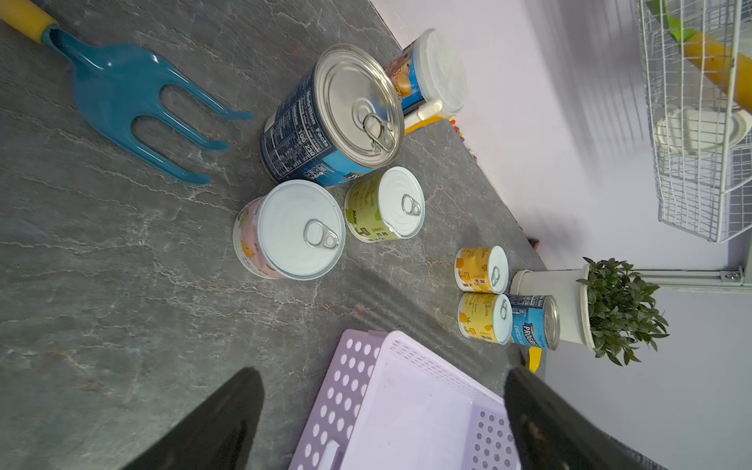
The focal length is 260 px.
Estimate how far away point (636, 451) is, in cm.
60.5
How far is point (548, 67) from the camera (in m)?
0.409
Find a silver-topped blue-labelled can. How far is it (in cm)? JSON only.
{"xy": [333, 134], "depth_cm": 17.8}
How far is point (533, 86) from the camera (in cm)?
43.7
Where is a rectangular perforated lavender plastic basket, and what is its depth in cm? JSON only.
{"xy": [400, 412], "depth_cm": 34.4}
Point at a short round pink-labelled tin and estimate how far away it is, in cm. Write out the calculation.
Pixel: (288, 234)
Edges: (287, 278), (292, 180)
Apparent size = sqrt((292 - 287)^2 + (278 - 180)^2) = 98 px
Real size: about 7.1 cm
Depth = focal length * real size / apparent size = 260 * 7.1 / 98 = 18.8 cm
